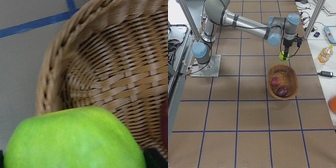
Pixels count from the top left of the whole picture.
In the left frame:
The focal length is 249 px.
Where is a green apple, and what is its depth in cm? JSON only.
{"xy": [74, 153], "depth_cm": 13.2}
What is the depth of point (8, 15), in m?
0.31
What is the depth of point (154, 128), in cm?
34.3
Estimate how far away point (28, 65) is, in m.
0.32
